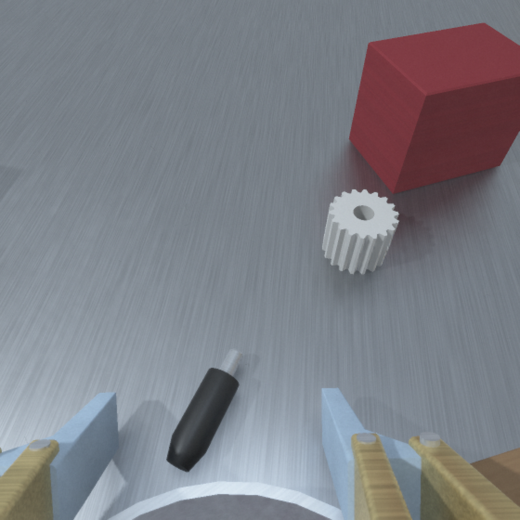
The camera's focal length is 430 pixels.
### Please report the left/right offset of the spot at pixel [180, 253] from the gripper.
Compared with the fingertips, the spot at pixel [180, 253] sits off to the side by 1 inch left.

### am I lined up on the gear at pixel [358, 236] to within 2 inches
Return a boolean.
False

### pointing at the block at pixel [437, 105]: required horizontal and vertical move
The horizontal and vertical correction to target the block at pixel [437, 105] is 4 inches right and 4 inches up.

### Give the end-effector-frame move to the spot at pixel [259, 68], all three parts.
In gripper coordinates, the offset from the fingertips to the spot at pixel [259, 68] is 1 inch right, 7 inches up and 7 inches forward.

### Along the line the hand is pointing, how far ahead of the fingertips does the block at pixel [437, 105] lie?
The gripper's remaining advance to be level with the block at pixel [437, 105] is 2 inches.

### Is the spot at pixel [318, 419] positioned less than 3 inches from the arm's fingertips? Return a boolean.
True

### if the hand moves 0.8 inches straight ahead, does it still fall short of the gear at pixel [358, 236]
Return a boolean.
True

